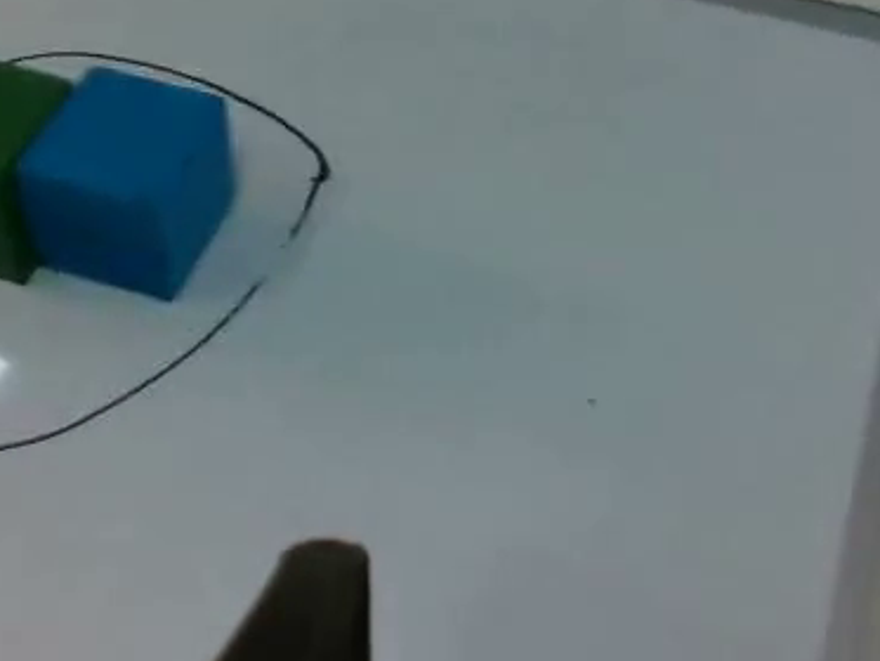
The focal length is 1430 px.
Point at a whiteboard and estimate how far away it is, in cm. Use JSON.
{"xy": [581, 350], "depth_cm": 46.6}
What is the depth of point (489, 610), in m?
0.406
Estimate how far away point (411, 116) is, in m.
0.538
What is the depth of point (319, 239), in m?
0.497
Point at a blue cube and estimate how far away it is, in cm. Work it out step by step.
Position in the image: (123, 175)
Edge pixels: (98, 278), (153, 78)
Apparent size = √((153 - 98)² + (278 - 78)²) = 207 px
Physical size ≈ 6.8 cm
Distance from the camera = focal length · physical size / apparent size = 1430 · 6.8 / 207 = 47.0 cm
